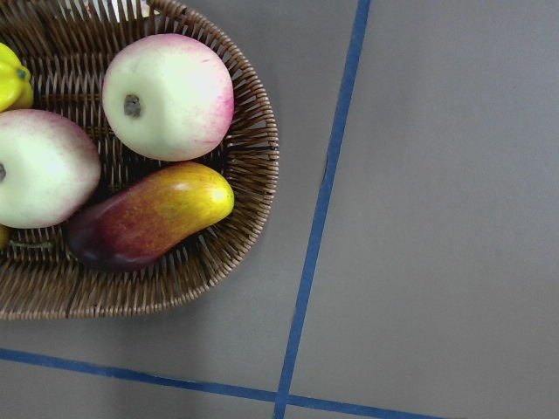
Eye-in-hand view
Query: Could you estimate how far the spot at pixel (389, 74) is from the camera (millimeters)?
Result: ~325 millimeters
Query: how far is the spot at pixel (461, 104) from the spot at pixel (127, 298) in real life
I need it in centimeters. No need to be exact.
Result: ~31 centimeters
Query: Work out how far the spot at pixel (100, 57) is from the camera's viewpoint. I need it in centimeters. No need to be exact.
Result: ~30 centimeters
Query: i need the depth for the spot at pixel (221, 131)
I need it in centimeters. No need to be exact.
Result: ~27 centimeters
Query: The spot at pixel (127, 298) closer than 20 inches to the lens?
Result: Yes
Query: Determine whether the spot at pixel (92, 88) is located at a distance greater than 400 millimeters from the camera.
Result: No
